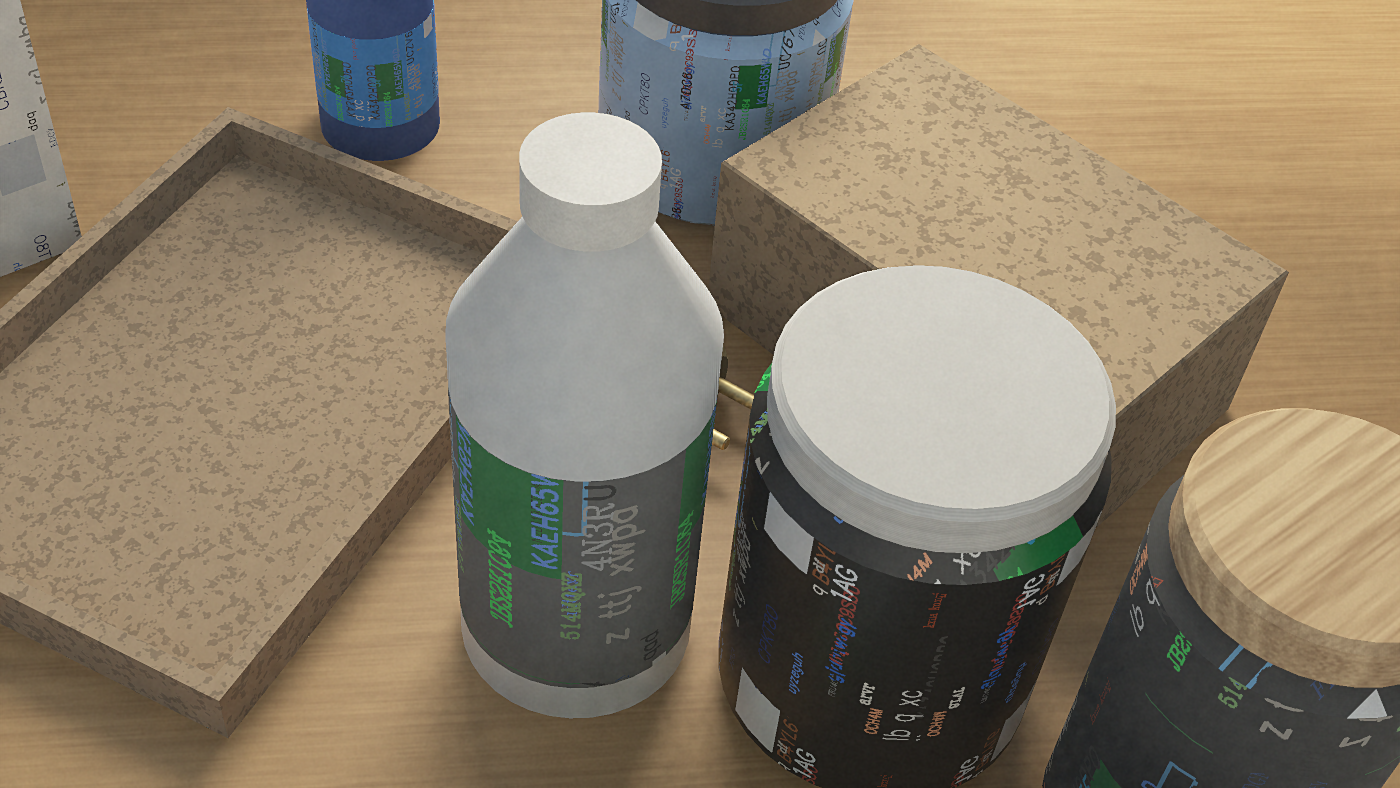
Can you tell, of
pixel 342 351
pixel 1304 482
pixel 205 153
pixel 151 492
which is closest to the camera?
pixel 1304 482

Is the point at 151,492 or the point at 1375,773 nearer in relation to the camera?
the point at 1375,773

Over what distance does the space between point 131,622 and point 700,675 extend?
0.157 metres

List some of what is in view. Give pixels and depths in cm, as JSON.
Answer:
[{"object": "tray", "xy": [225, 410], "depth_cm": 52.9}]

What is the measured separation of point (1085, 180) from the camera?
53.8 cm

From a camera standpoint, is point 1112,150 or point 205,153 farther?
point 1112,150

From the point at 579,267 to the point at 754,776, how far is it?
0.531 feet

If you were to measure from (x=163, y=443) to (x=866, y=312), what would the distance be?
0.755 feet

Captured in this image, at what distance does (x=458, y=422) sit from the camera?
0.405 metres

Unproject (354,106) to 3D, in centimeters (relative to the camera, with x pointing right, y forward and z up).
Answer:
(-11.9, 59.8, 9.9)

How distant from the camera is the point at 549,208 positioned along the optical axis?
1.180 feet

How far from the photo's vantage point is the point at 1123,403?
47.5 centimetres

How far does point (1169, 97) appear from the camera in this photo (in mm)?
673

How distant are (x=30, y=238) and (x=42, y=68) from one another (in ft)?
0.347

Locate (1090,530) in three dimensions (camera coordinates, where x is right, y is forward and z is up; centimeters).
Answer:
(8.9, 39.6, -3.1)

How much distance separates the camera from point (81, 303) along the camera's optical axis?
55.5 centimetres

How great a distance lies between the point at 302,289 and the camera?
0.566 m

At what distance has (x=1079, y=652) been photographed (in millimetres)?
495
